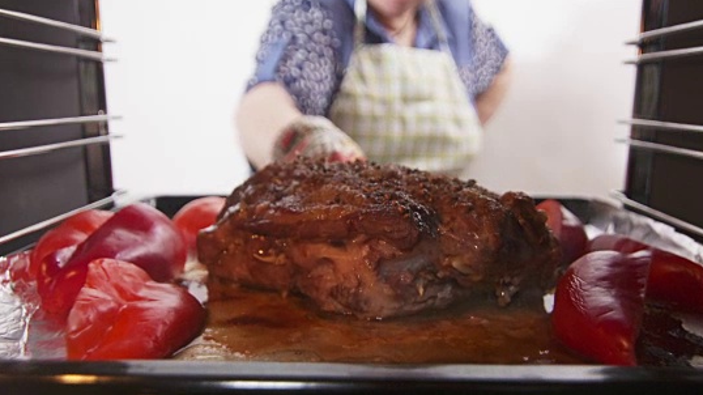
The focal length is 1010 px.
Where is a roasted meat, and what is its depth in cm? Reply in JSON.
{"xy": [378, 240], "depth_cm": 51.1}
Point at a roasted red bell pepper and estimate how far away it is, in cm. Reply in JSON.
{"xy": [680, 281], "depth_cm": 52.5}
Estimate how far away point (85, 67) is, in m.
0.668
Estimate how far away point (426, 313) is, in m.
0.523
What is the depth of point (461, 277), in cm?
52.0
